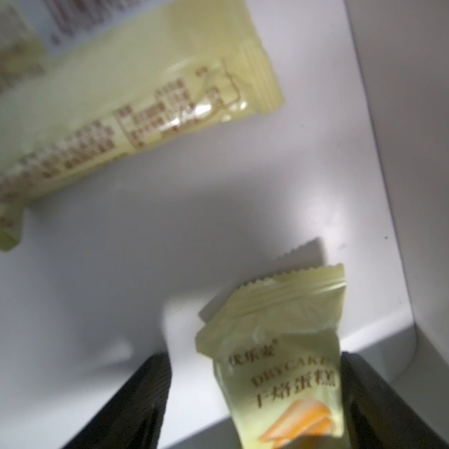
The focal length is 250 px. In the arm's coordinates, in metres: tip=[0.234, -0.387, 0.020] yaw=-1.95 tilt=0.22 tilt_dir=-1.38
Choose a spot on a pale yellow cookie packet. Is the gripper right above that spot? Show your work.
Pale yellow cookie packet: pixel (285, 361)
Going straight down, the gripper lands at: (250, 366)
Offset right in the image: about 0.008 m
Offset up in the image: about 0.018 m
Image right, in the arm's axes = (cos(yaw), sin(yaw)) = (cos(-1.95), sin(-1.95)) = (-0.370, -0.929)
Image up, in the arm's axes = (-sin(yaw), cos(yaw)) = (0.929, -0.370)
Move = offset right * image right + offset up * image up = 0.008 * (-0.370, -0.929) + 0.018 * (0.929, -0.370) = (0.014, -0.014) m
Goal = tip + move = (0.234, -0.387) + (0.014, -0.014) = (0.248, -0.401) m
Distance to move = sqrt(0.014^2 + (-0.014)^2) = 0.01980 m
Lined up (within 0.02 m)? 0.01980 < 0.02, so yes
